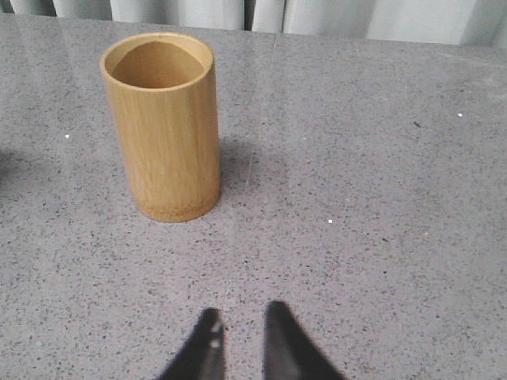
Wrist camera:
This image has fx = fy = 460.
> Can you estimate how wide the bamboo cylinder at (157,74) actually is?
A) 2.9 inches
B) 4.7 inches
A) 2.9 inches
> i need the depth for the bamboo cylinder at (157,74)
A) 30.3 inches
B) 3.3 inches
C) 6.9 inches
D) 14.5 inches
D) 14.5 inches
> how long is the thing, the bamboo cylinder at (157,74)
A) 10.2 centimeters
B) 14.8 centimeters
B) 14.8 centimeters
